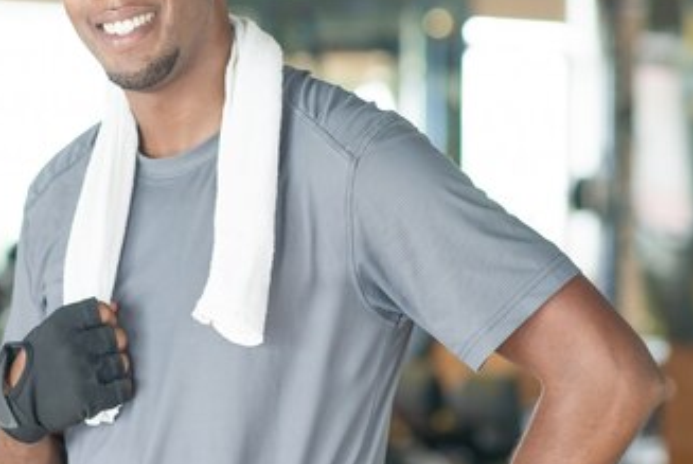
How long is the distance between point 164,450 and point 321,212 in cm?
25

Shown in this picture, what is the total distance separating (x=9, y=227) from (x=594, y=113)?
2581 mm

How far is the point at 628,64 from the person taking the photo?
724cm

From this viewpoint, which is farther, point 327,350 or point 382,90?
point 382,90

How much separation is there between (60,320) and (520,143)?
21.4 ft

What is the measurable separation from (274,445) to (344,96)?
0.32m

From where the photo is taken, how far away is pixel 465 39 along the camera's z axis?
9070 millimetres

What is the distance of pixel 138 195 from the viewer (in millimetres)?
1939

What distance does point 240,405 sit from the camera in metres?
1.83

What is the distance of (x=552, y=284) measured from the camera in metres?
1.80

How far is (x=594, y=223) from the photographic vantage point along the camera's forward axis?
7543 millimetres

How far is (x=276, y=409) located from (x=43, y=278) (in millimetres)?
318

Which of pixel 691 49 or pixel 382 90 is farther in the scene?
pixel 382 90

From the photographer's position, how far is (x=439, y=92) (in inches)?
350

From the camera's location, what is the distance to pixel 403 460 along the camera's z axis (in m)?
8.64

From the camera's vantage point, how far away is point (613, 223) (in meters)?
7.27

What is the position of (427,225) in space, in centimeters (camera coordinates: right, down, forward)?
(7, -1, 181)

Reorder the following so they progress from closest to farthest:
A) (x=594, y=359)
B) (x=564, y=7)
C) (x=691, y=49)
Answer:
1. (x=594, y=359)
2. (x=691, y=49)
3. (x=564, y=7)

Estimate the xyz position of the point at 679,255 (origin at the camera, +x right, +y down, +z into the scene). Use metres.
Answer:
(1.01, 0.07, 6.52)

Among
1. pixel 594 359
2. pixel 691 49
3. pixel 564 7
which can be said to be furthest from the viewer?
pixel 564 7

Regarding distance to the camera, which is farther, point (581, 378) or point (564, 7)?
point (564, 7)

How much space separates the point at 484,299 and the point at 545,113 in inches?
252

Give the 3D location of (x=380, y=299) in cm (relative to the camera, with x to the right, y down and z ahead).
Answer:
(3, 6, 187)
